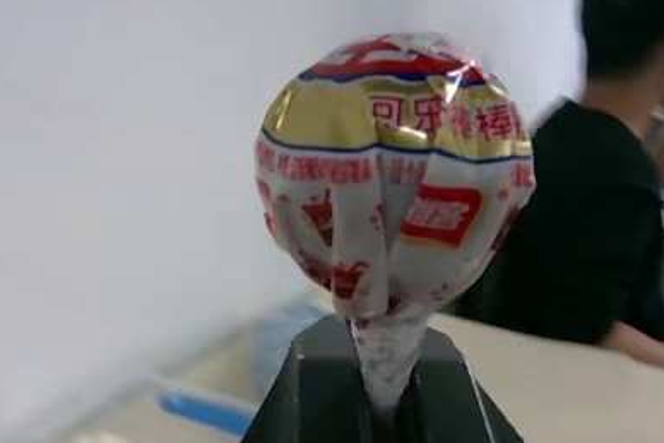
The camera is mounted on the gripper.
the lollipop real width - 1 inch
